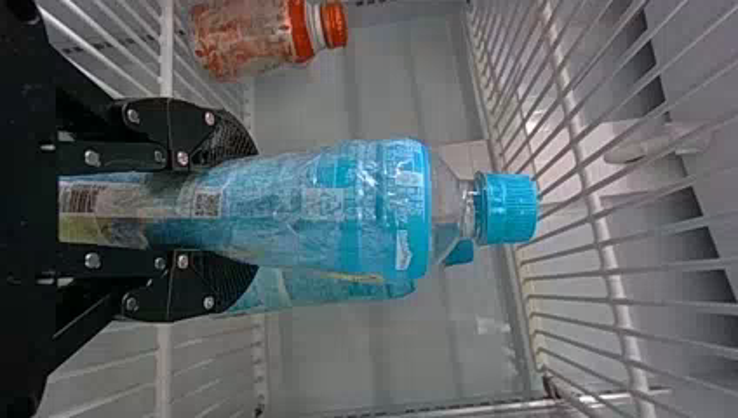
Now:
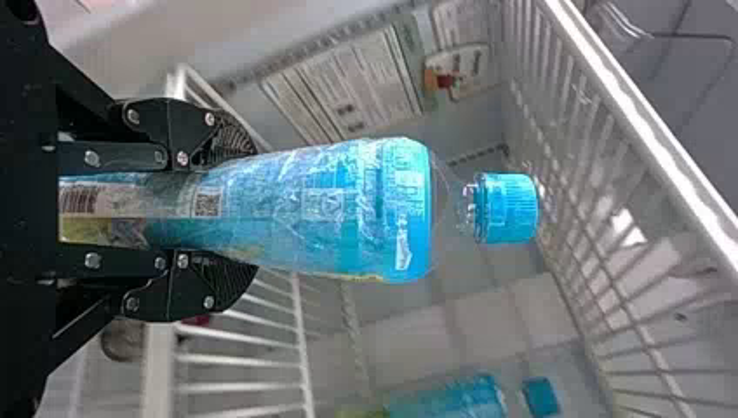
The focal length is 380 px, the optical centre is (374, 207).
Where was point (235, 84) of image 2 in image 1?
out of view
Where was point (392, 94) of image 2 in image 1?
out of view
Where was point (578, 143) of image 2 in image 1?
out of view
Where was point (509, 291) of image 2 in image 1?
[437, 153]
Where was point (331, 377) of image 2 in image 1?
hidden
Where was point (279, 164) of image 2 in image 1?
moved
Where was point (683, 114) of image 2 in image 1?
out of view
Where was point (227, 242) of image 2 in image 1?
moved
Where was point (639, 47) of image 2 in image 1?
out of view
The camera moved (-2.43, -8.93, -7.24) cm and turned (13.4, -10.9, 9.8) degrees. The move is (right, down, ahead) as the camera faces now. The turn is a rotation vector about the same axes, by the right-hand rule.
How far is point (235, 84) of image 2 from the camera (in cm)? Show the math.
Match in image 1: out of view, so can't triangulate
Depth: about 36.7 cm
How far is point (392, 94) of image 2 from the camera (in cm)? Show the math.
Match in image 1: out of view, so can't triangulate
Depth: about 42.5 cm
